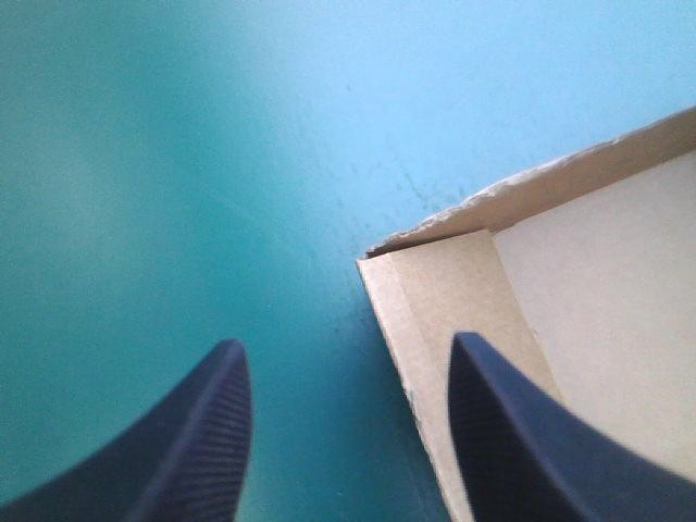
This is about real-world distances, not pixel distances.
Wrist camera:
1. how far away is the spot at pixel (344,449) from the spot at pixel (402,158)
0.184 m.
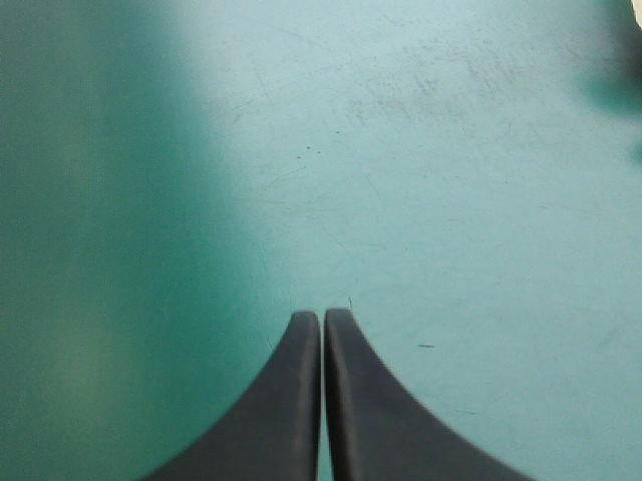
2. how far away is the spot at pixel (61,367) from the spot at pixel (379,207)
0.222 m.
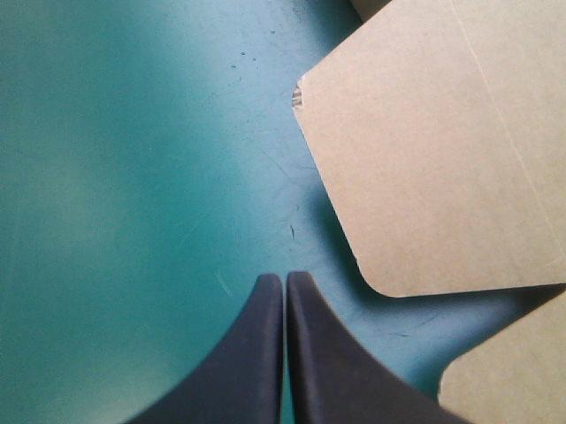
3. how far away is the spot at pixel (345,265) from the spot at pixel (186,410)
0.214 m.
